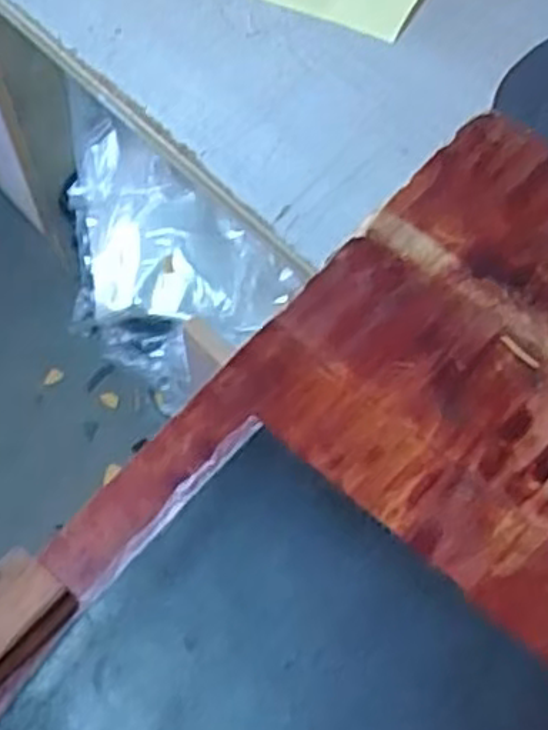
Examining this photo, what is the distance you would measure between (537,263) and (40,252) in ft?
4.178

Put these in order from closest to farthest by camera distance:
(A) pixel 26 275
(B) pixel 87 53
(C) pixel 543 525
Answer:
(C) pixel 543 525 < (B) pixel 87 53 < (A) pixel 26 275

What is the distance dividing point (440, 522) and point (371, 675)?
0.077 metres

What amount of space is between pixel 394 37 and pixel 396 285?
36.2cm

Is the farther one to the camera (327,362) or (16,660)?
(327,362)

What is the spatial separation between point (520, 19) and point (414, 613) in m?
0.536

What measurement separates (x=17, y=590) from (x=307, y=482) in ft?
0.468

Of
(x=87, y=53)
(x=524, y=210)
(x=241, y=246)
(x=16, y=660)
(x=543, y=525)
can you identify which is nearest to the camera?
(x=16, y=660)

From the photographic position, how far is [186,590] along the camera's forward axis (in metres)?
0.429

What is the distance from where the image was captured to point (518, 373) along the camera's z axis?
1.554 ft

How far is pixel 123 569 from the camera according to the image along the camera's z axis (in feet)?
1.424

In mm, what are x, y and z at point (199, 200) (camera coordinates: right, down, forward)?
(-94, -207, 1125)

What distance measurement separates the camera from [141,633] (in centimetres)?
42.2

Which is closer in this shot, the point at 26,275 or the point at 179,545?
the point at 179,545

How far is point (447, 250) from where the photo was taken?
508 mm

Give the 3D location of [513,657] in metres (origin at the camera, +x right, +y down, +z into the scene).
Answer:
(0.101, 0.124, 0.411)

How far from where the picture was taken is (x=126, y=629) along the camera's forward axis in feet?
1.389

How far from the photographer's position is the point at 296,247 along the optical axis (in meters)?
0.680

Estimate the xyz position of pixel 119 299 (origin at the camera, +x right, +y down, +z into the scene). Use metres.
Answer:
(-0.196, -0.083, 1.136)

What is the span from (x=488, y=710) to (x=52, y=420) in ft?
3.787

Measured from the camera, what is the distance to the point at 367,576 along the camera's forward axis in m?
0.430

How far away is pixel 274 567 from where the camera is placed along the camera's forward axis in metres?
0.433

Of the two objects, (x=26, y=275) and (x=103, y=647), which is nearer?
(x=103, y=647)
